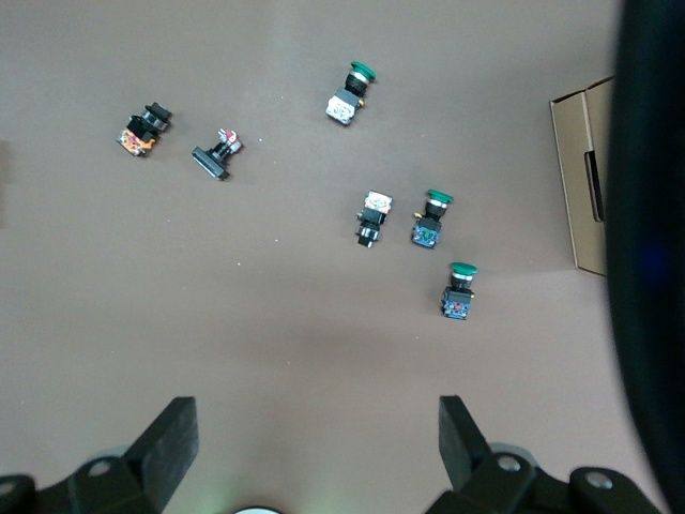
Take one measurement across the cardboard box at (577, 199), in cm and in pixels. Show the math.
Actual size: about 24.2 cm
Edge pixels: (575, 265), (581, 90)
Size in pixels = sqrt((581 - 575)^2 + (265 - 90)^2) = 175 px
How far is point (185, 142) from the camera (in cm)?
59.4
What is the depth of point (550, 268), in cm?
60.7
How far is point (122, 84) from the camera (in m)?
0.584
